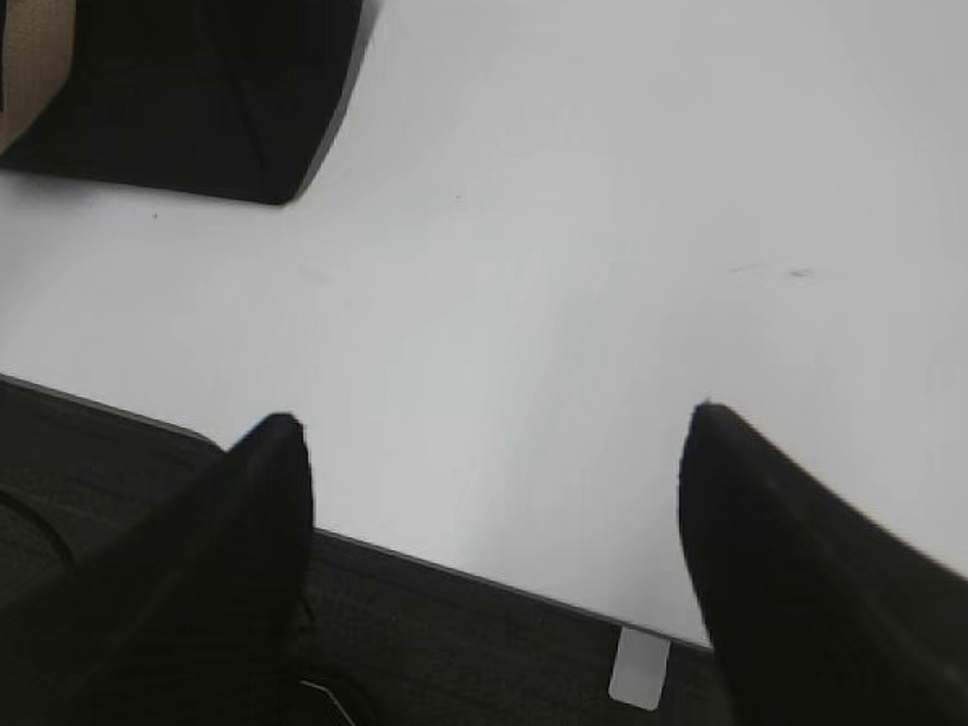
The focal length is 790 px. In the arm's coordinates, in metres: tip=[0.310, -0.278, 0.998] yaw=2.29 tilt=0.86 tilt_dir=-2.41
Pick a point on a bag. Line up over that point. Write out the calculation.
Bag: pixel (183, 66)
Where the gripper would land: (502, 656)
Gap right in the image: about -0.129 m
Gap up in the image: about 0.202 m
Image right, in the arm's axes = (cos(yaw), sin(yaw)) = (cos(2.29), sin(2.29)) = (-0.659, 0.752)
Image up, in the arm's axes = (-sin(yaw), cos(yaw)) = (-0.752, -0.659)
Move = gap right * image right + gap up * image up = -0.129 * (-0.659, 0.752) + 0.202 * (-0.752, -0.659) = (-0.067, -0.230) m
Target = tip + move = (0.310, -0.278) + (-0.067, -0.230) = (0.243, -0.508) m
Distance to move = sqrt((-0.067)^2 + (-0.230)^2) = 0.240 m
Lined up to begin with (within 0.02 m)? 0.240 >= 0.02, so no
